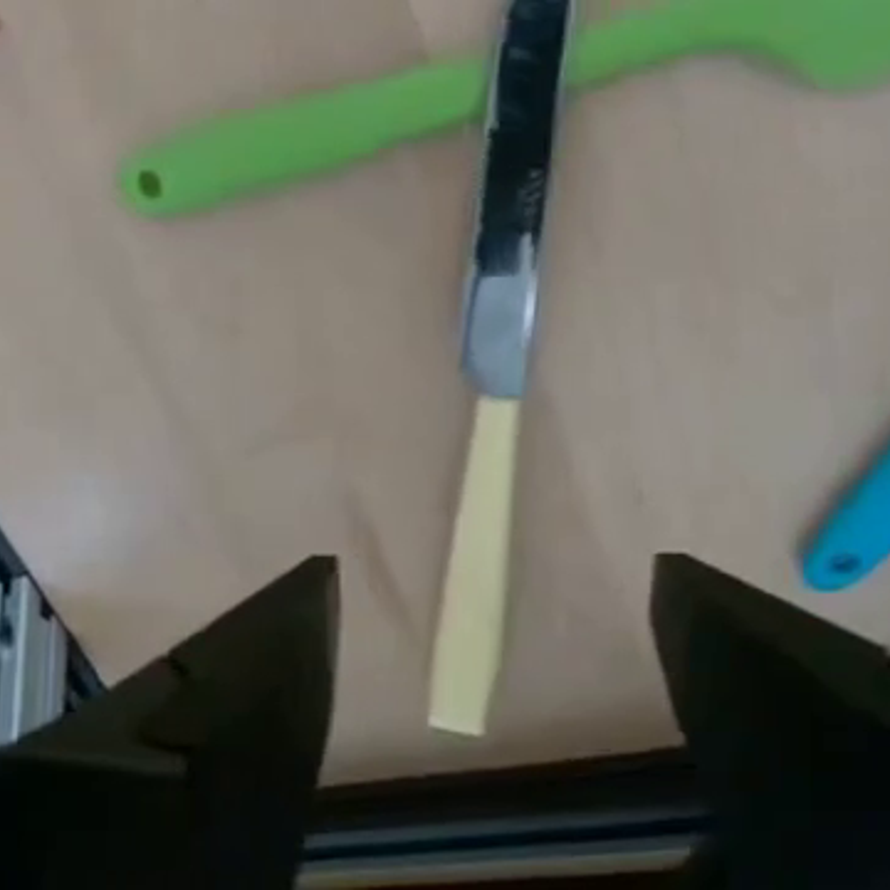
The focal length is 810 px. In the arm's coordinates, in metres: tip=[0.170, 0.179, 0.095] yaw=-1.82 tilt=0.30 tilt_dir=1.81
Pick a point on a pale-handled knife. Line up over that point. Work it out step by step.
Pale-handled knife: pixel (525, 87)
Spot straight below the gripper: (568, 339)
Gap right in the picture ~ -0.012 m
Gap up in the picture ~ 0.056 m
Picture right, in the arm's axes = (cos(yaw), sin(yaw)) = (cos(-1.82), sin(-1.82)) = (-0.247, -0.969)
Picture up, in the arm's axes = (-sin(yaw), cos(yaw)) = (0.969, -0.247)
Move = gap right * picture right + gap up * picture up = -0.012 * (-0.247, -0.969) + 0.056 * (0.969, -0.247) = (0.057, -0.002) m
New position = tip + move = (0.170, 0.179) + (0.057, -0.002) = (0.227, 0.177) m
Length of the move = sqrt(0.057**2 + (-0.002)**2) = 0.057 m
Lined up before moving (within 0.02 m)? 0.057 >= 0.02, so no
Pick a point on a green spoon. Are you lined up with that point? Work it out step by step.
Green spoon: pixel (849, 40)
Spot straight below the gripper: (568, 339)
Gap right in the picture ~ 0.048 m
Gap up in the picture ~ 0.065 m
Picture right, in the arm's axes = (cos(yaw), sin(yaw)) = (cos(-1.82), sin(-1.82)) = (-0.247, -0.969)
Picture up, in the arm's axes = (-sin(yaw), cos(yaw)) = (0.969, -0.247)
Move = gap right * picture right + gap up * picture up = 0.048 * (-0.247, -0.969) + 0.065 * (0.969, -0.247) = (0.051, -0.063) m
New position = tip + move = (0.170, 0.179) + (0.051, -0.063) = (0.221, 0.116) m
Length of the move = sqrt(0.051**2 + (-0.063)**2) = 0.081 m
Lined up (within 0.02 m)? 0.081 >= 0.02, so no
